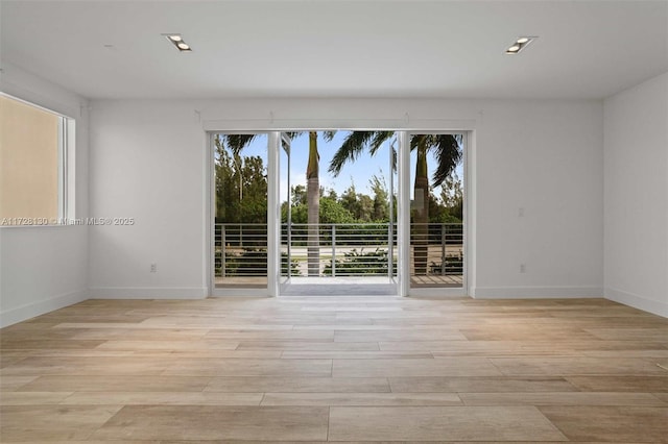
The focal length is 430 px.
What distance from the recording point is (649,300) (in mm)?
4352

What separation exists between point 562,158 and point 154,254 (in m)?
4.95

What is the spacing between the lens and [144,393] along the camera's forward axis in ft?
7.65

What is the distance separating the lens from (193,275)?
16.7ft

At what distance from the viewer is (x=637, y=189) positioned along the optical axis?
4.58 m

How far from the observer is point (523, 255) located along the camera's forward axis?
5.10 metres

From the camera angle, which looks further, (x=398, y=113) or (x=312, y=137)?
(x=312, y=137)

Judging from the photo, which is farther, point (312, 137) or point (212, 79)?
point (312, 137)

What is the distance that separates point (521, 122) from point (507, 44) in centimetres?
187

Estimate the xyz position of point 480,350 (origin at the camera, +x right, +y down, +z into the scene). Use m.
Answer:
(1.04, 0.91, 3.05)

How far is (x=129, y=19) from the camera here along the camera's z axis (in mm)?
3010

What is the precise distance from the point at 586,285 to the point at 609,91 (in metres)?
2.22

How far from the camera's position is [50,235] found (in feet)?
14.4

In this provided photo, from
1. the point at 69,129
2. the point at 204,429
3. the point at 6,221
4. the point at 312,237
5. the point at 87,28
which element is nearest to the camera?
the point at 204,429

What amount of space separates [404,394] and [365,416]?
13.3 inches

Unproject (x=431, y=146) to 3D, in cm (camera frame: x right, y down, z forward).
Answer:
(120, -93, 530)

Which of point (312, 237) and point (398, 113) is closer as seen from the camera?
point (398, 113)

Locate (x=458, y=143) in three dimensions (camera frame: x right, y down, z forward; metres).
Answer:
(1.53, -0.97, 5.30)

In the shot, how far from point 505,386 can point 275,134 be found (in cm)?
384

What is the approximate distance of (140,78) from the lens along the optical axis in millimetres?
4305

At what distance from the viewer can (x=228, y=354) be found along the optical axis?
9.78 feet

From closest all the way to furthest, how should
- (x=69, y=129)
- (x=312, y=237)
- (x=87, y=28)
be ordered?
(x=87, y=28), (x=69, y=129), (x=312, y=237)

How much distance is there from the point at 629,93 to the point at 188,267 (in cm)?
531
